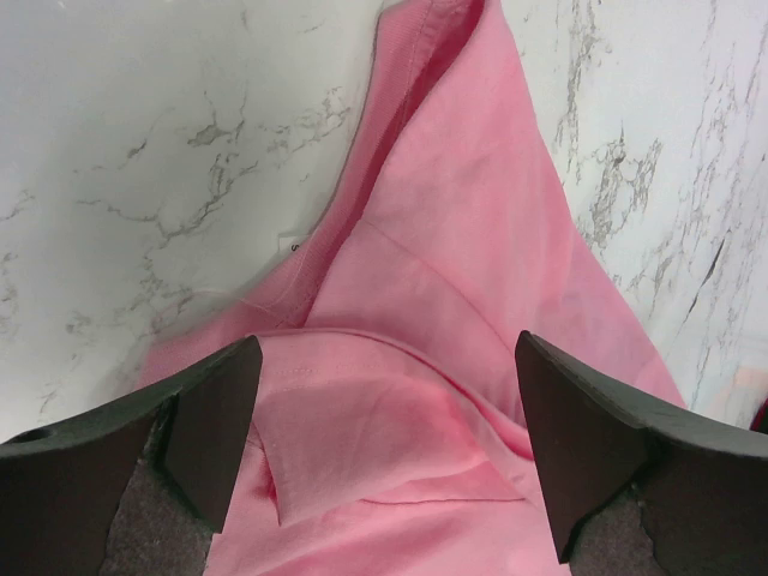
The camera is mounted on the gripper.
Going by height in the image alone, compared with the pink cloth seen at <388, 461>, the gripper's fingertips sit higher.
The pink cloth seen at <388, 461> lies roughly 2.1 inches from the fingertips.
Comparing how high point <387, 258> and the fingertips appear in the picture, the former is higher.
